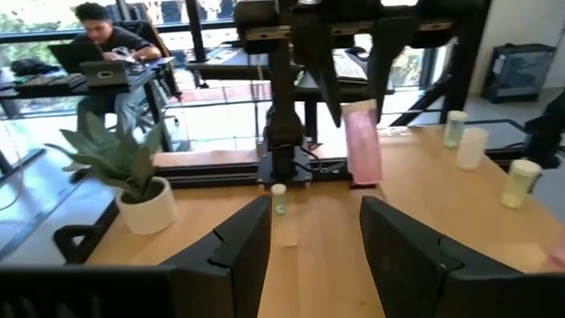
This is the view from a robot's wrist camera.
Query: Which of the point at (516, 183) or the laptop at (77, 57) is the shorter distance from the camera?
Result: The closer one is the point at (516, 183).
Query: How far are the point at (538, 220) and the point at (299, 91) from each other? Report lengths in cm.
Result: Roughly 84.9 cm.
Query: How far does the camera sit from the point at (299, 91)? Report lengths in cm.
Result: Depth: 110.1 cm.
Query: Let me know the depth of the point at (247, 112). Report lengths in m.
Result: Depth: 3.119 m.
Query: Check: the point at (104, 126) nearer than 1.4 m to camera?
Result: yes
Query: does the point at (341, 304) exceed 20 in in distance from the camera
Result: no
